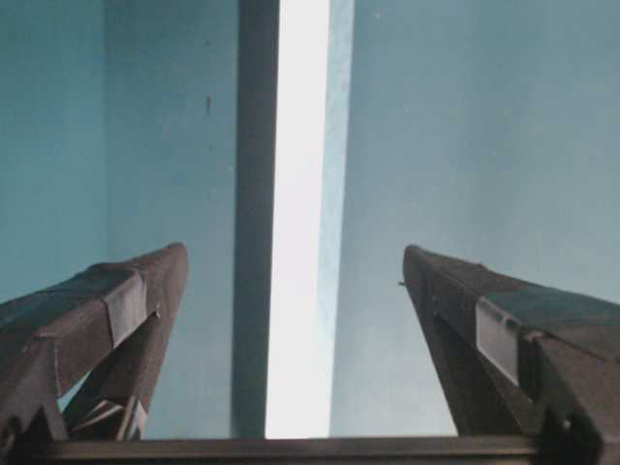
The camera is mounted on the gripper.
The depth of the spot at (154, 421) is 10 in.
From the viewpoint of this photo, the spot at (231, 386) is 10 in away.
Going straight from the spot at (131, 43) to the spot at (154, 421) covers 6 in.
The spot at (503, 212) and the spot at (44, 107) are 7 in apart.
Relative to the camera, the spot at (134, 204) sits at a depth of 10 in.
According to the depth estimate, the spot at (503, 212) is 10 in from the camera.
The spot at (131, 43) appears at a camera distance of 9 in.
